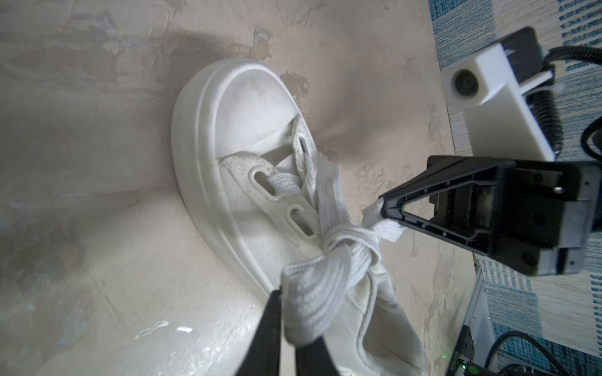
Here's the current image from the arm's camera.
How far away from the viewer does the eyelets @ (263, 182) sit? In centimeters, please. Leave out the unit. 14.5
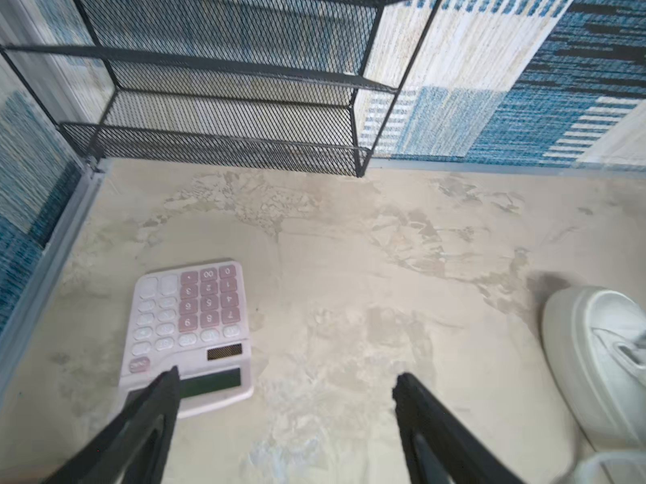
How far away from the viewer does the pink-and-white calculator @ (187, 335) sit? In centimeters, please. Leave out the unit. 25.3
